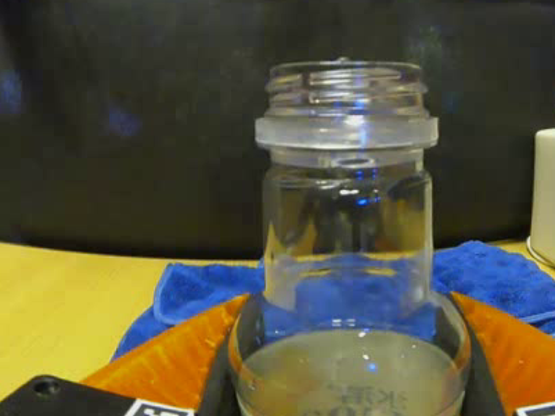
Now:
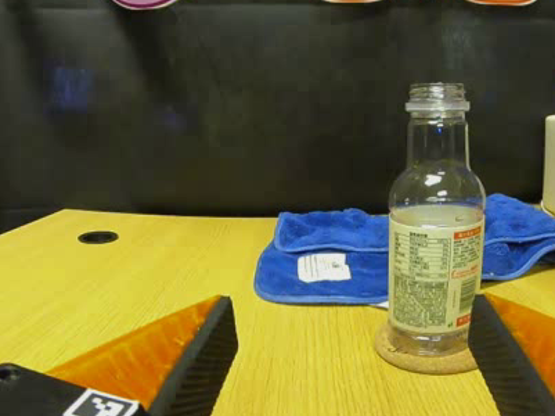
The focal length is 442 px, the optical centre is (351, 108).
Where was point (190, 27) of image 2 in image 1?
[65, 10]
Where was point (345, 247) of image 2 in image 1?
hidden
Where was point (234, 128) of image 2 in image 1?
[114, 144]
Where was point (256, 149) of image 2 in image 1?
[142, 172]
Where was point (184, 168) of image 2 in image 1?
[60, 193]
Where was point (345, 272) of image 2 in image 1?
hidden
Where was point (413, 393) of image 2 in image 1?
out of view
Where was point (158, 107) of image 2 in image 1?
[28, 114]
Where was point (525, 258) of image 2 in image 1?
hidden
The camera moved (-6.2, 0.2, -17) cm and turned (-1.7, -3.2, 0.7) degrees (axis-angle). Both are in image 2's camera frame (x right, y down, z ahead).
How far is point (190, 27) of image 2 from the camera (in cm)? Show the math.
Match in image 1: (65, 10)
Lens distortion: too large to triangulate
Estimated depth ≈ 56.9 cm
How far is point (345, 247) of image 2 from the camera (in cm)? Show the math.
Match in image 1: hidden, so can't triangulate
Estimated depth ≈ 45.7 cm
